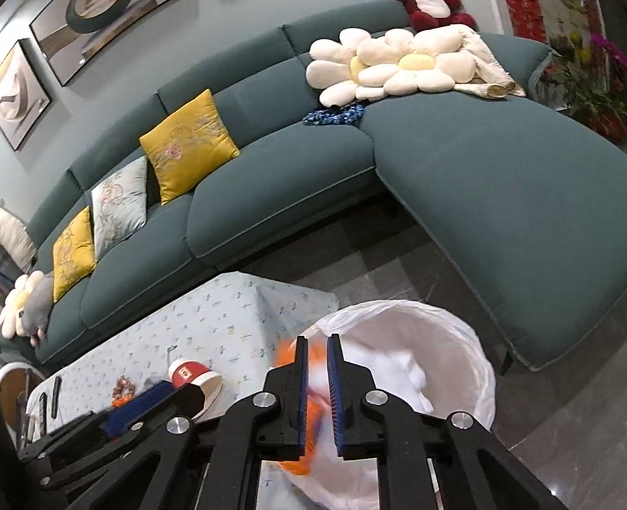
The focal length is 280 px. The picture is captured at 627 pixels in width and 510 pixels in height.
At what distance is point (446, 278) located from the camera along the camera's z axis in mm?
847

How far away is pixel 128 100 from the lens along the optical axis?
111.5 centimetres

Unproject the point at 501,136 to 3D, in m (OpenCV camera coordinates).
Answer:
(0.492, -0.326, 0.564)

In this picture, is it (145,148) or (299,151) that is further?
(145,148)

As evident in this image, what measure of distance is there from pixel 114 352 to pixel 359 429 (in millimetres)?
707

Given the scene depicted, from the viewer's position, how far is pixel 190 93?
1134 millimetres

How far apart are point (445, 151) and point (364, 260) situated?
527mm

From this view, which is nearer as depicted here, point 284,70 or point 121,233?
point 121,233

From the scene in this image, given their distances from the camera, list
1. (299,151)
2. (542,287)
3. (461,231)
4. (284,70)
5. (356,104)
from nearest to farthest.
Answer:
(542,287) → (461,231) → (299,151) → (356,104) → (284,70)

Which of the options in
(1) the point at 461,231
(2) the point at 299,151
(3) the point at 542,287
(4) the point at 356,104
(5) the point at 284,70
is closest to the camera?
(3) the point at 542,287

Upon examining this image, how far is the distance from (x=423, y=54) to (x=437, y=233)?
3.120ft

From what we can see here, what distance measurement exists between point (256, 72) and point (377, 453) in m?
1.50

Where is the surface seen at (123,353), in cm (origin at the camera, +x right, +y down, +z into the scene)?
(-44.8, 22.2, 50.9)

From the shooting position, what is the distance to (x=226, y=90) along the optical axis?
115.5 cm

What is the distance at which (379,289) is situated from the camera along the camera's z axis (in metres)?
0.92

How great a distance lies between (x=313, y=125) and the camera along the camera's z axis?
3.309 ft

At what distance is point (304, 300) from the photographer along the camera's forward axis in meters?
0.56

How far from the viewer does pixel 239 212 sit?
869 mm

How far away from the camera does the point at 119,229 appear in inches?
41.20

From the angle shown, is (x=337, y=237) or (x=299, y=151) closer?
(x=299, y=151)

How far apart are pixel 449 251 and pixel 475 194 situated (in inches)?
5.39

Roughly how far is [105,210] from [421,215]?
4.392 ft

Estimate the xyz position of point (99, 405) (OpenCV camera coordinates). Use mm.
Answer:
(-499, 334, 425)
